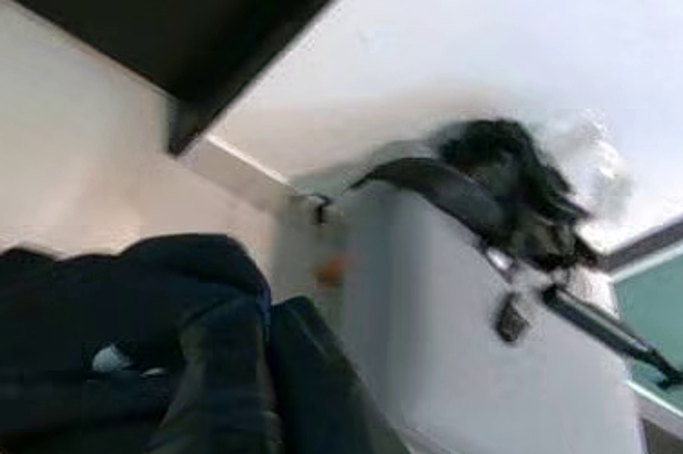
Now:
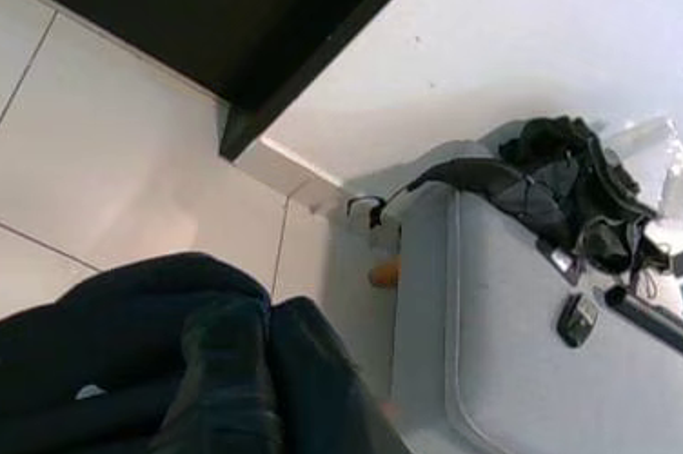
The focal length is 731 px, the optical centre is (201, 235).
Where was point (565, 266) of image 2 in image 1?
[504, 264]
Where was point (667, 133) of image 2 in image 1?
[596, 135]
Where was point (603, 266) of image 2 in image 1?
[538, 264]
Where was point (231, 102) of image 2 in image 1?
[178, 98]
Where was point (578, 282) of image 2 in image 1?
[515, 280]
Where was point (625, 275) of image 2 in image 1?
[559, 273]
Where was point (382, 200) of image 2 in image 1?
[327, 198]
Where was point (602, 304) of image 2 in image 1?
[538, 302]
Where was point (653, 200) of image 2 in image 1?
[584, 200]
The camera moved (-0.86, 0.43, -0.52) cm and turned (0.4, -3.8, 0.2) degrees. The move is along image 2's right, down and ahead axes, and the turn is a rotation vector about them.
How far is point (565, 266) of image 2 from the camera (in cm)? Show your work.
Match in image 1: (504, 264)
Lens distortion: small
Corrected for the turn = (504, 264) rotated by (-0.4, 3.8, -0.2) degrees = (563, 269)
Shift in y = 269 − 266 = 3 px, too small to triangulate
Estimated depth ≈ 106.2 cm
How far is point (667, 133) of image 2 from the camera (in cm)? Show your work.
Match in image 1: (596, 135)
Lens distortion: small
Corrected for the turn = (596, 135) rotated by (-0.4, 3.8, -0.2) degrees = (660, 135)
Shift in x = 660 − 667 = -7 px, too small to triangulate
Estimated depth ≈ 105.2 cm
